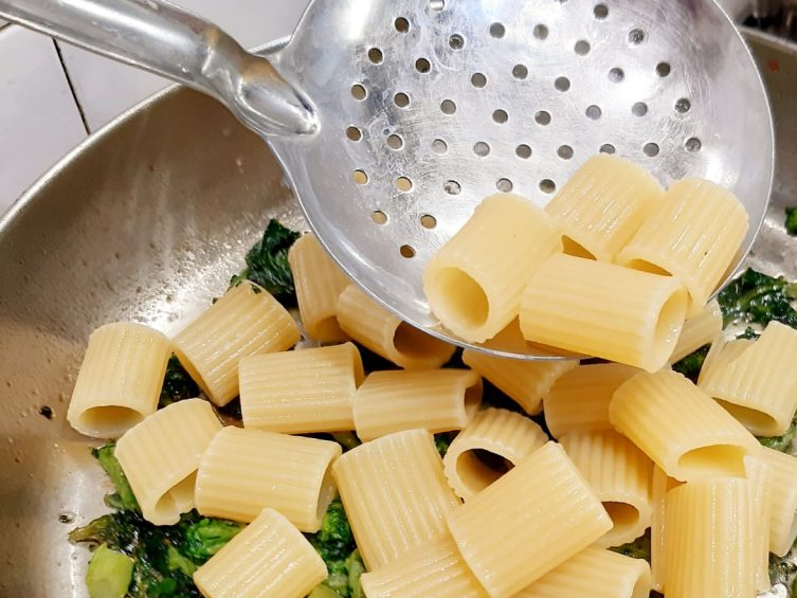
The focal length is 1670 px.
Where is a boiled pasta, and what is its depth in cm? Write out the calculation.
Pixel: (528, 522)
Edges: (469, 565), (584, 481)
Span in pixels = √((584 - 469)² + (565 - 481)²) = 142 px
True span ≈ 3.2 cm
Depth = focal length · true span / span in pixels = 1670 · 3.2 / 142 = 37.6 cm
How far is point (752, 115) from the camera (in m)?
0.412
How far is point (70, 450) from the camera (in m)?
0.414
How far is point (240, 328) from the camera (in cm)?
42.2
